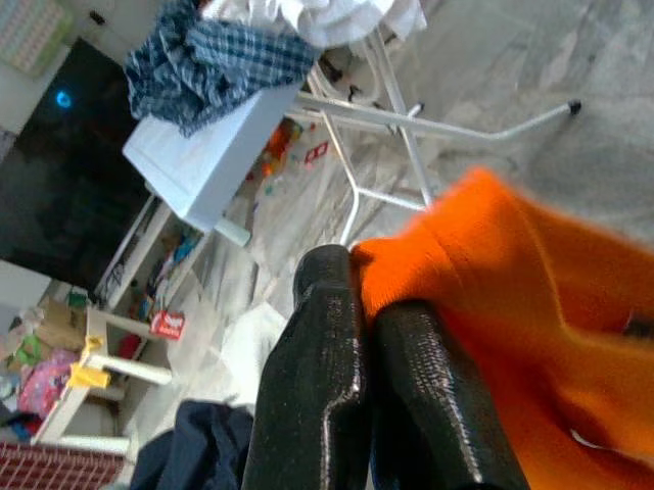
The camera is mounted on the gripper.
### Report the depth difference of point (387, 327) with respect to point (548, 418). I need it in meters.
-0.024 metres.

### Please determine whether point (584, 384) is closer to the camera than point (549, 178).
Yes.

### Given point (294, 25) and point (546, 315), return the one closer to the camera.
Point (546, 315).

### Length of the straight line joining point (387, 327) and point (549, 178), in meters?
1.028 metres.

